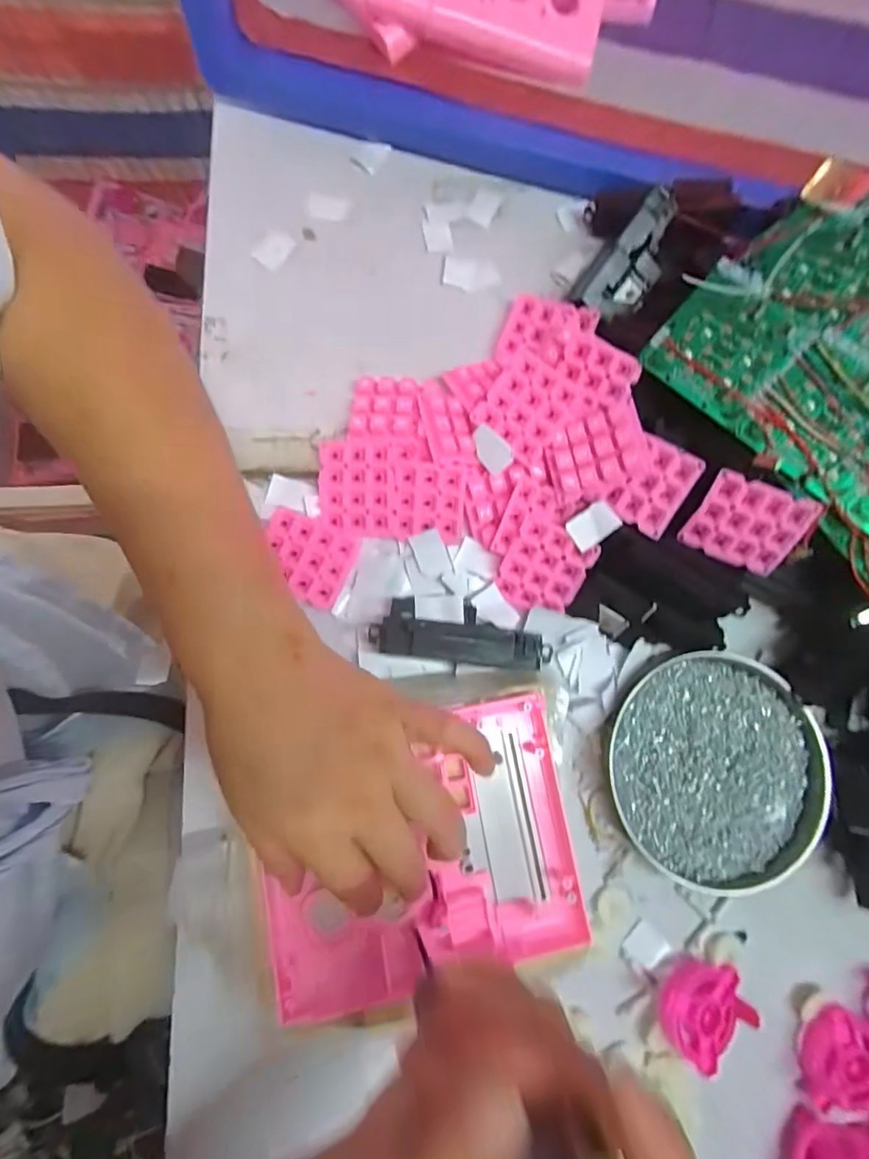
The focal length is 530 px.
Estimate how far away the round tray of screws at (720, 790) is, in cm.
32.7
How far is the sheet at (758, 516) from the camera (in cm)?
31.4
